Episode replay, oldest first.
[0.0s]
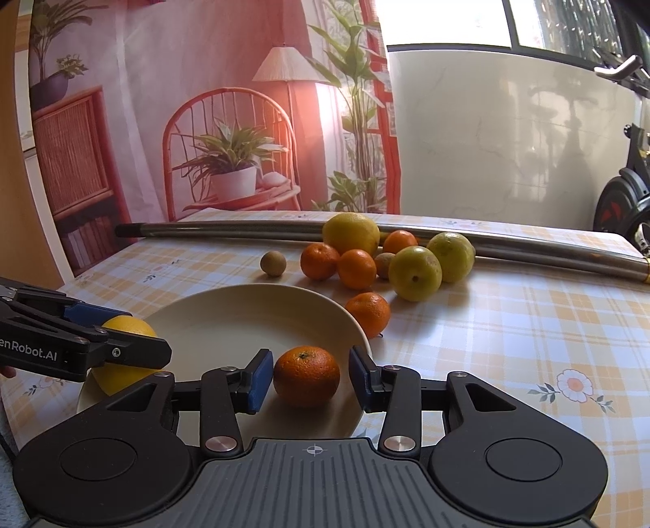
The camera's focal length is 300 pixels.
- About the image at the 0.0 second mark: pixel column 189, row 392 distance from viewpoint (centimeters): 8.6
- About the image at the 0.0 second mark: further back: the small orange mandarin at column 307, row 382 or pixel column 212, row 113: pixel column 212, row 113
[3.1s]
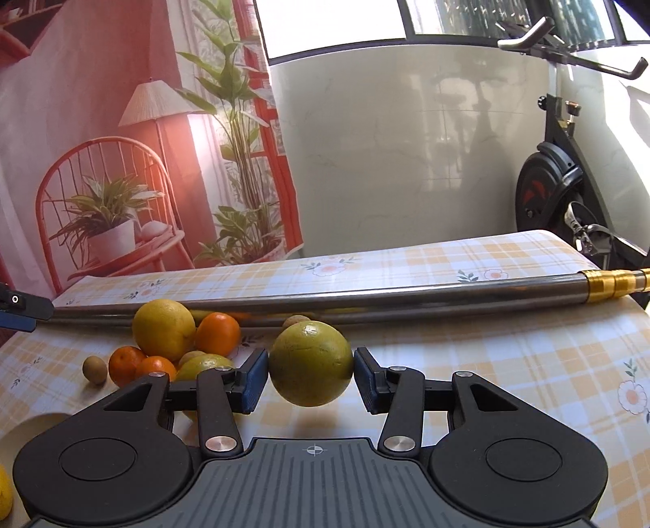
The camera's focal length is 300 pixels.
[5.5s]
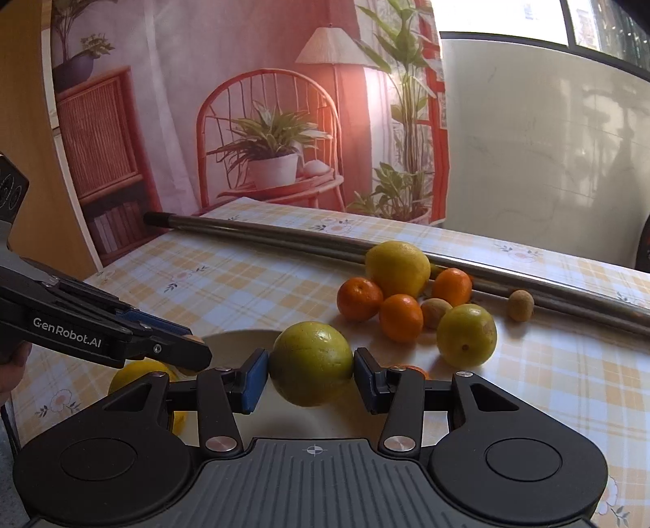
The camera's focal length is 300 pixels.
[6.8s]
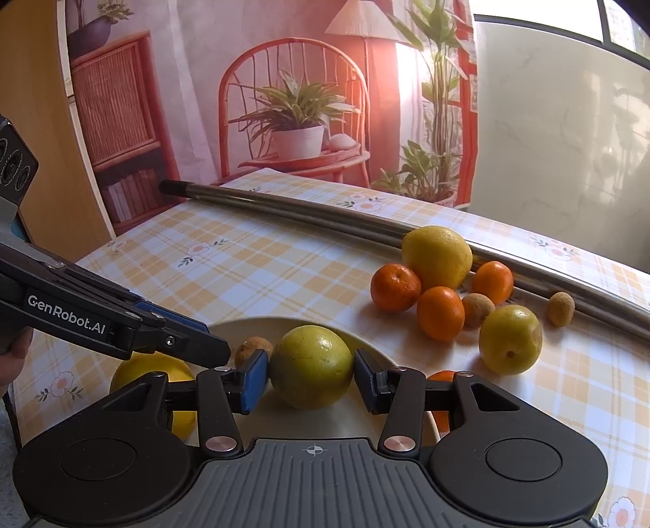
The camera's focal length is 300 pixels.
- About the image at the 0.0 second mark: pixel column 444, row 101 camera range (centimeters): 104.2
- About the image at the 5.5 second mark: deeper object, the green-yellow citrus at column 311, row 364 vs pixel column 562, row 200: pixel column 562, row 200
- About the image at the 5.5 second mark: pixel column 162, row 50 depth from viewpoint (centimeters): 49.0
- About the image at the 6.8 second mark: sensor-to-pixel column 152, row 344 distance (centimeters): 11.6
